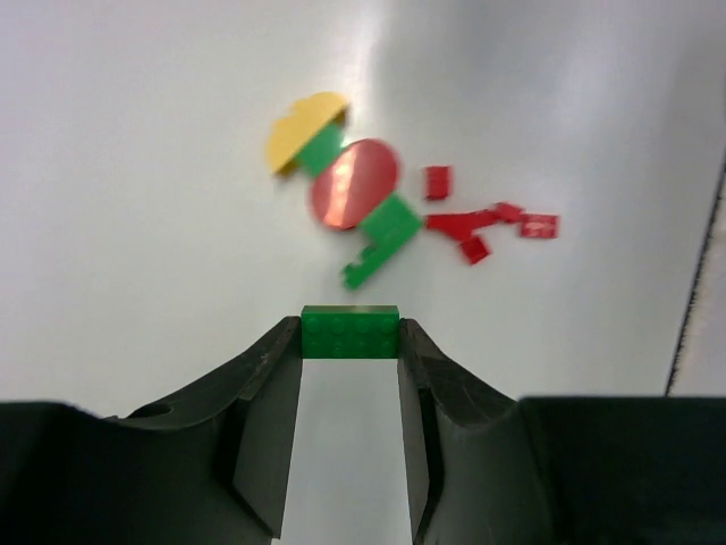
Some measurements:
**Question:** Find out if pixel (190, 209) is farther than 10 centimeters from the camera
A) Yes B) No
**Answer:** A

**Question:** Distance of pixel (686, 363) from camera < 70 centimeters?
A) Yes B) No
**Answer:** A

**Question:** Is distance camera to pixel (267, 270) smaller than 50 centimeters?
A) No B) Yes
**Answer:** B

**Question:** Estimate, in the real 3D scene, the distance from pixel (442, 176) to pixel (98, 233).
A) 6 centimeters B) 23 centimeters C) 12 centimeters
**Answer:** B

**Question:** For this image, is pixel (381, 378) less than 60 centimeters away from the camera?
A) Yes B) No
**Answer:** A

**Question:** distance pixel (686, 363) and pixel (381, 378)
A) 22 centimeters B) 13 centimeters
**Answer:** A

